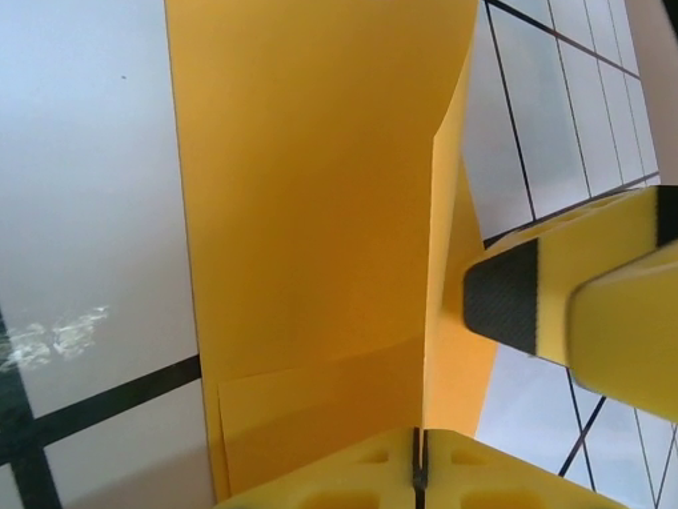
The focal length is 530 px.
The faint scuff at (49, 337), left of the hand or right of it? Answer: Going by the photo, left.
